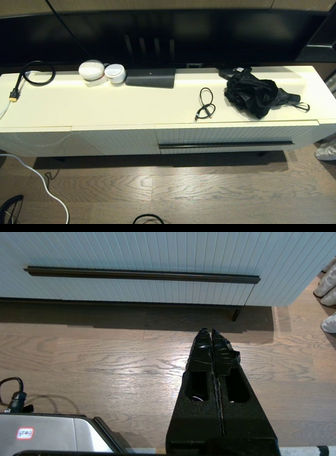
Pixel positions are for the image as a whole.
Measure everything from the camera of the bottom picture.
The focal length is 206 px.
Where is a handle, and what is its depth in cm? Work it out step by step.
Location: (141, 275)
Edge pixels: (24, 270), (260, 280)
Apparent span = √((260 − 24)² + (280 − 270)²) = 236 px
Physical span ≈ 59.6 cm
Depth = focal length × physical span / apparent span = 206 × 59.6 / 236 = 52.0 cm
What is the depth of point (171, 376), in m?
0.699
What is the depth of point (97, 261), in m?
0.492
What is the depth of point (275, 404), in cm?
66.4
